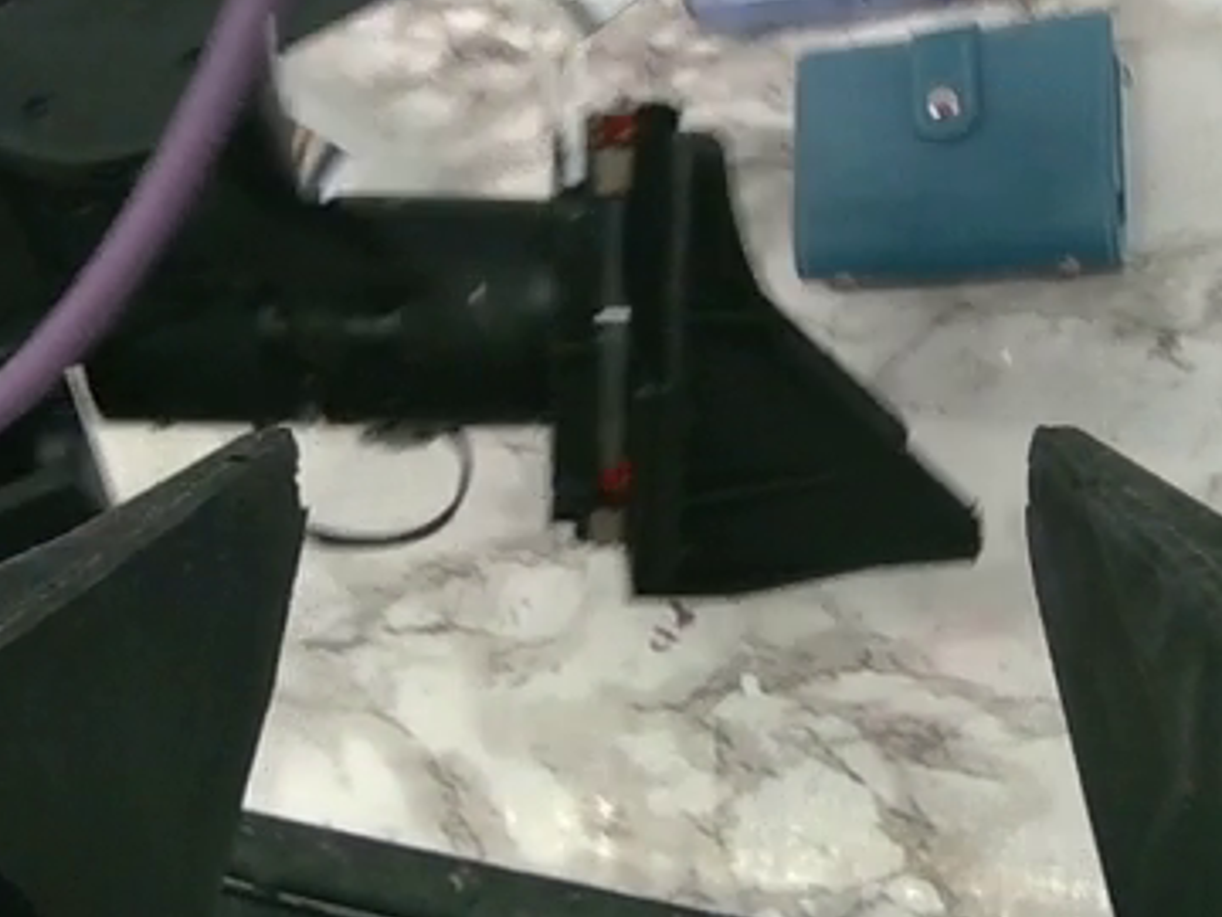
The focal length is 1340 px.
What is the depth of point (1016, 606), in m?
0.406
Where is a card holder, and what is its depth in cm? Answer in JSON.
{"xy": [958, 151], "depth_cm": 41.9}
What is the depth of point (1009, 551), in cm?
41.1
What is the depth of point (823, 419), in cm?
29.6
